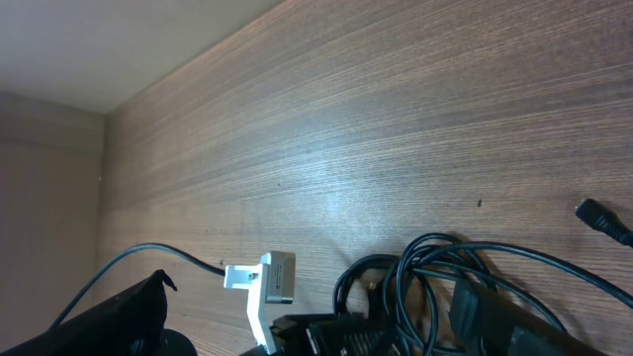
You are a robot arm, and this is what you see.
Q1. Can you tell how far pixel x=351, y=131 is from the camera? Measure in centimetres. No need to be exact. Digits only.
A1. 36

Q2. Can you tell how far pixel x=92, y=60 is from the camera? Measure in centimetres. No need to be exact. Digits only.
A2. 62

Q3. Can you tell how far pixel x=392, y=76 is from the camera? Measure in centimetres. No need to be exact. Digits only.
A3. 34

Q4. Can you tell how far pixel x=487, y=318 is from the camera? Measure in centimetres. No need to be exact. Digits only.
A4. 8

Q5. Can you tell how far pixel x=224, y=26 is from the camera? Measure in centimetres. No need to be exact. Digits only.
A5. 52

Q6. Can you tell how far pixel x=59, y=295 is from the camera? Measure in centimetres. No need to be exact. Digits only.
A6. 79

